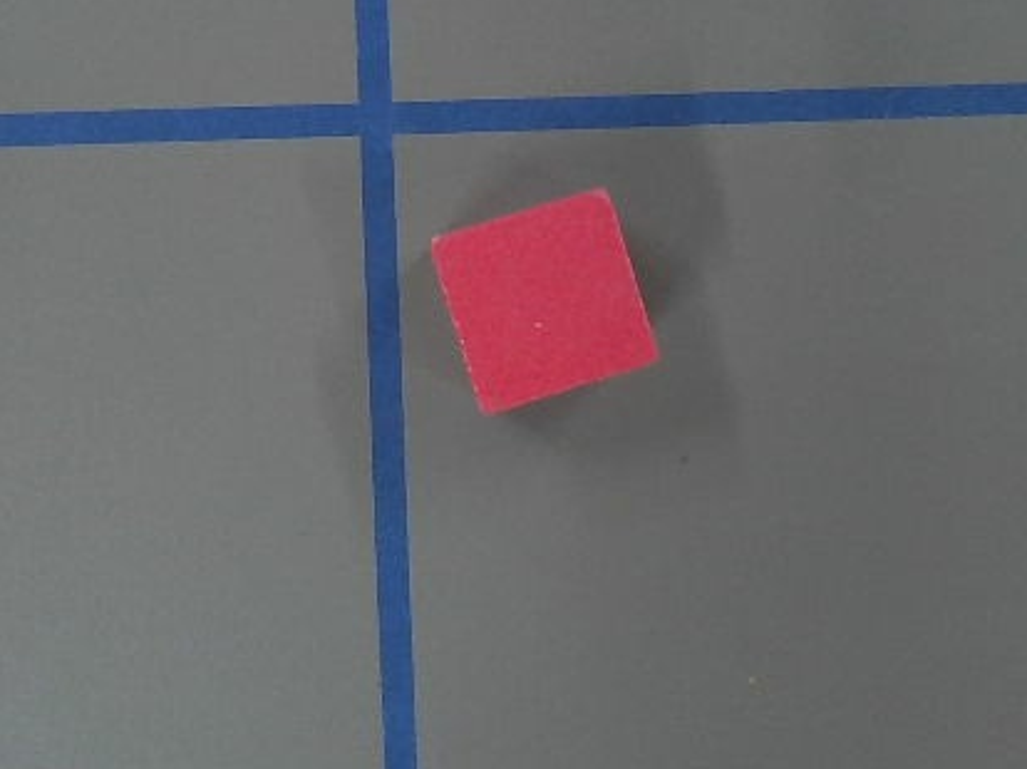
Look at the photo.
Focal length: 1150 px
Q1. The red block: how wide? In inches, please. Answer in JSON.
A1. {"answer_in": 1.9}

